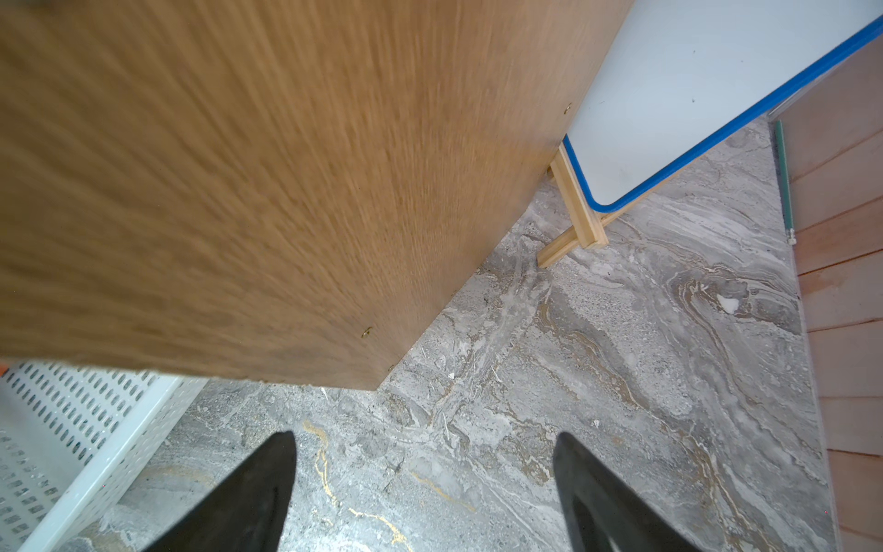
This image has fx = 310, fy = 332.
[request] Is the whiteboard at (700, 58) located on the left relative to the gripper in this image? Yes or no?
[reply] No.
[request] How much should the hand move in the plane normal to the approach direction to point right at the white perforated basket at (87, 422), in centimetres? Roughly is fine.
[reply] You'd move 35 cm left and 18 cm down.
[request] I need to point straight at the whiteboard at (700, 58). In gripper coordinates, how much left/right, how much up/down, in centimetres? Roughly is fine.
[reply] Move 18 cm right and 12 cm up.
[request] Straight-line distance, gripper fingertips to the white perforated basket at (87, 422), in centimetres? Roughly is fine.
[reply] Roughly 42 cm.
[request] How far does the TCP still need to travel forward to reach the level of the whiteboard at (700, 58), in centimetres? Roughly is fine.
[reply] Close to 18 cm.
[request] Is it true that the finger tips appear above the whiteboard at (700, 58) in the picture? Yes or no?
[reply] No.
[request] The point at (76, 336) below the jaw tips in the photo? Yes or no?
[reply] No.
